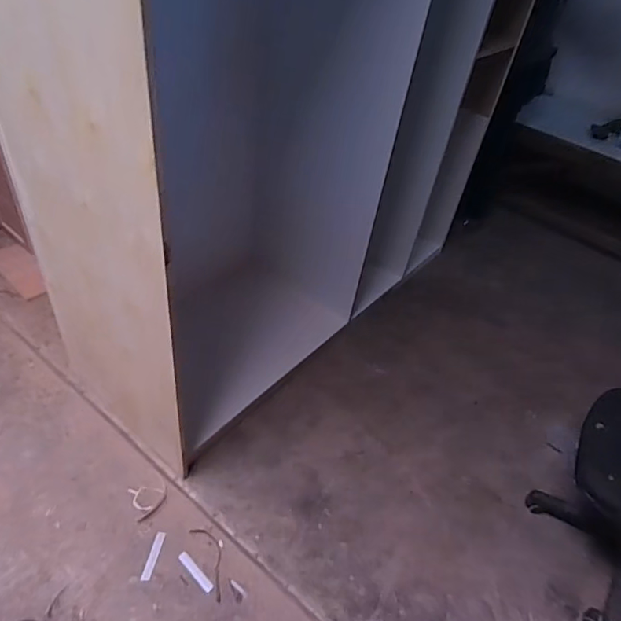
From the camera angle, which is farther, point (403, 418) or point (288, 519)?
point (403, 418)

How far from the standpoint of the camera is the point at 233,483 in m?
1.511

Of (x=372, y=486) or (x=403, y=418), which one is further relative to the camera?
(x=403, y=418)

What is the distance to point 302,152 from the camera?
164.2 centimetres

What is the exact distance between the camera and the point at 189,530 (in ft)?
4.722

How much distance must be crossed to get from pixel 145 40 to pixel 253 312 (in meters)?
1.105

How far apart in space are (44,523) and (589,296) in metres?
2.211

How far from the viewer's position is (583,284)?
6.991 feet

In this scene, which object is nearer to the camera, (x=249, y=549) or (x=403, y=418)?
(x=249, y=549)

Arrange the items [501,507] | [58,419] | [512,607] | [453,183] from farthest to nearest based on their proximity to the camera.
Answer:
1. [453,183]
2. [58,419]
3. [501,507]
4. [512,607]

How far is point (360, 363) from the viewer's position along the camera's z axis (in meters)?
1.853

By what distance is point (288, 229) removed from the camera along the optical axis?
1707mm

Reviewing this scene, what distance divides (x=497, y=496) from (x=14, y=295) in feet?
6.575

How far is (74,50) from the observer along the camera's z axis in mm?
767

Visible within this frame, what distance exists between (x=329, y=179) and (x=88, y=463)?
125.0 centimetres

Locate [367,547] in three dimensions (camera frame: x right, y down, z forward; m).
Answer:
(0.167, 0.694, 1.403)

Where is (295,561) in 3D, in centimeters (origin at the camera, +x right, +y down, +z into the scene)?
(-4.4, 71.7, 136.8)

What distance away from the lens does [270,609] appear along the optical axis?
4.278 feet

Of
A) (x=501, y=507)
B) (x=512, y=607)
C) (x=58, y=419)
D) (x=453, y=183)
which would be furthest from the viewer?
(x=453, y=183)

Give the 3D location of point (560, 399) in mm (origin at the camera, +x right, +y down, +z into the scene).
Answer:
(970, 346, 1856)

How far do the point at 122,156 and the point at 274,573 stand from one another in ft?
3.793

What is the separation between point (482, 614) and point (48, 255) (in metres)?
1.550

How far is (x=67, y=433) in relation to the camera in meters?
1.650
